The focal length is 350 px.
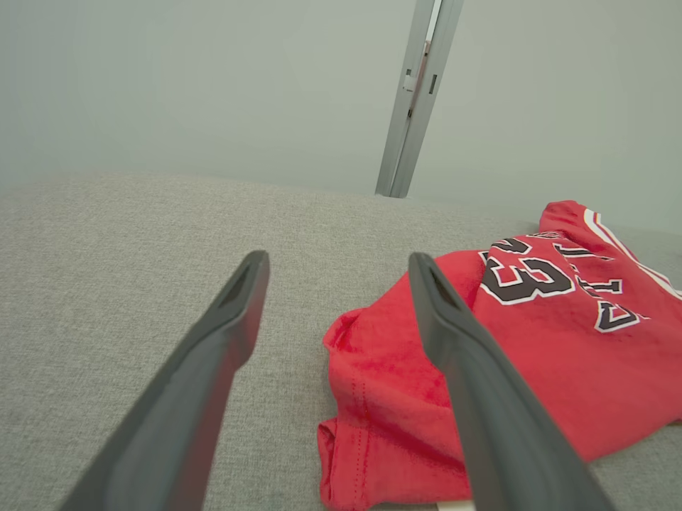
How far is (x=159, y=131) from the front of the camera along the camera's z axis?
0.678m

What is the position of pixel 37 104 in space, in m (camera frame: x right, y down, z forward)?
(-0.601, -0.299, 0.630)

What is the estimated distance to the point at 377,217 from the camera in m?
0.405

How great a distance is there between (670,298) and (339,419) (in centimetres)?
34.2

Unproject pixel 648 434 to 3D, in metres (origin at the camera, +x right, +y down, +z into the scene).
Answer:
(0.180, 0.105, 0.202)

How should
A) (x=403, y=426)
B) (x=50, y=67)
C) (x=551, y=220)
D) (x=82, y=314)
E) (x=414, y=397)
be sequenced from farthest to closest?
(x=50, y=67) → (x=551, y=220) → (x=82, y=314) → (x=414, y=397) → (x=403, y=426)

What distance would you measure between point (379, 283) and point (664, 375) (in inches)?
8.27

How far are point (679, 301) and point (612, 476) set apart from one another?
0.226 meters

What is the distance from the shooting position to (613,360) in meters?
0.242

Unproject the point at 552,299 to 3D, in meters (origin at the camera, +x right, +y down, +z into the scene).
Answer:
(0.151, 0.031, 0.252)

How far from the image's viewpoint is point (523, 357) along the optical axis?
0.228 metres

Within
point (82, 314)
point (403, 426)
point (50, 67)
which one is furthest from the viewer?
point (50, 67)

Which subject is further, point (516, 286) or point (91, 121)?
point (91, 121)

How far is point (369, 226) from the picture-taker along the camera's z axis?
14.79 inches

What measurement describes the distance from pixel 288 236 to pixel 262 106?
443mm

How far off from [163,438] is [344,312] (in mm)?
209

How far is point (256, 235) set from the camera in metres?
0.327

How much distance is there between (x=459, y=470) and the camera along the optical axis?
0.557ft

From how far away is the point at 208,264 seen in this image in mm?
283

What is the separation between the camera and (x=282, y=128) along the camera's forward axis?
2.273 feet

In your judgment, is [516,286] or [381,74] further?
[381,74]

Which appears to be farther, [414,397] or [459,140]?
[459,140]

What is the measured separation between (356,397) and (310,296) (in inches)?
4.25
